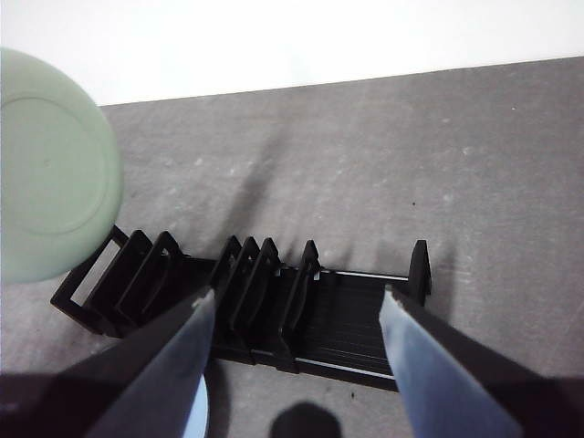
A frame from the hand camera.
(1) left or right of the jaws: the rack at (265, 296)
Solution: left
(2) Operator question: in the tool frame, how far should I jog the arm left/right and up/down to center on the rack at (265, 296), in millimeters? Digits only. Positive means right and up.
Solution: (-36, -173)
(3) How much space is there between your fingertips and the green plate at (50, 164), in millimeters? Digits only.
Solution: 308
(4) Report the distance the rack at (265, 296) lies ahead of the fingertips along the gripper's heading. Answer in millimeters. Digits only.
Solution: 277
